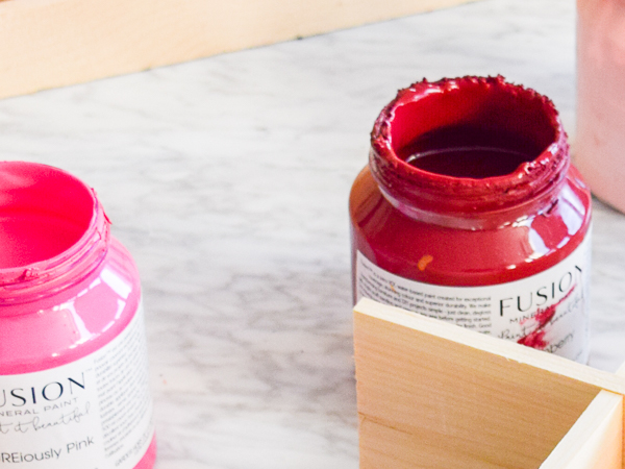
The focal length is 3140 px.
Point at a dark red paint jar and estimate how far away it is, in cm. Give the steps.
Pixel: (476, 213)
Edges: (405, 92), (567, 359)
Apparent size = √((567 − 405)² + (359 − 92)²) = 312 px
Actual size ≈ 10.0 cm
Depth = focal length × actual size / apparent size = 3140 × 10.0 / 312 = 100.6 cm
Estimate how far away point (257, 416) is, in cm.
107.3
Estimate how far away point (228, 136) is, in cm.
119.6
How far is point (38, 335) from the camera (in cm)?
95.3
